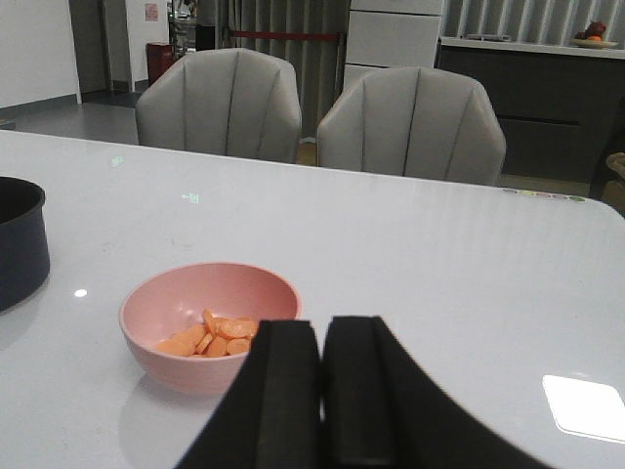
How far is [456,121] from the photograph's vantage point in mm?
1245

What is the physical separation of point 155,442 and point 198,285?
0.145m

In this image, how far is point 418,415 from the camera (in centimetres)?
7.7

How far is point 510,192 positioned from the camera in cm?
88.2

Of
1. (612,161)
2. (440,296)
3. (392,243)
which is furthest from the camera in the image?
(612,161)

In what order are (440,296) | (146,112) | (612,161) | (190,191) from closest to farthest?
(440,296) → (190,191) → (146,112) → (612,161)

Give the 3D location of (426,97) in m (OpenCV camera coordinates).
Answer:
(0.311, -0.336, 1.286)

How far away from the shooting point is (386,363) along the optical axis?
0.091 m

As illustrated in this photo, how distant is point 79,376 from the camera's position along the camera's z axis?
1.224 feet

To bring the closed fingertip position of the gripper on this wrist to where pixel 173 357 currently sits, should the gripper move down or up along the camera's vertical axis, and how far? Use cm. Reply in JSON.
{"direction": "down", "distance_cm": 5.6}

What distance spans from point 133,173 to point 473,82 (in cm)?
89.9

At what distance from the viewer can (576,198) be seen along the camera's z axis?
872 millimetres

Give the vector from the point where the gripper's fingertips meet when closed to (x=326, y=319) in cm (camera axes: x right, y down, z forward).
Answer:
(1.4, 6.1, 34.8)

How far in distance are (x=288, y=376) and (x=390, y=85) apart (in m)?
1.294

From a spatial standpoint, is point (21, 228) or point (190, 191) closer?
point (21, 228)

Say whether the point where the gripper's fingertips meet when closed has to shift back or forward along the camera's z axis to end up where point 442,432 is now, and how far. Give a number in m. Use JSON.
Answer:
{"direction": "back", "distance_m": 0.044}

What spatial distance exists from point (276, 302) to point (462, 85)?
1.041 meters

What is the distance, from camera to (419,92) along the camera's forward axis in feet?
4.259

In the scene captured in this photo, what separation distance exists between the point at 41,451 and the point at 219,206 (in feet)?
1.455

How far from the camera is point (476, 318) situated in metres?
0.486

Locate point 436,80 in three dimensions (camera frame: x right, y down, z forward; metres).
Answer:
(0.338, -0.381, 1.291)

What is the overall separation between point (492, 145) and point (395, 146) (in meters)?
0.255

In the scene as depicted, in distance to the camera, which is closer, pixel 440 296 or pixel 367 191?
pixel 440 296

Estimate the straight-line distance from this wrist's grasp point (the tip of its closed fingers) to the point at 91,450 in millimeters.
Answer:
267

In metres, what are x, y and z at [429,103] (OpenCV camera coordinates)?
(0.318, -0.319, 1.281)

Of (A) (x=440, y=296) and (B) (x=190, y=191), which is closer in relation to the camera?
(A) (x=440, y=296)

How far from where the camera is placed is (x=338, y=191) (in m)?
0.821
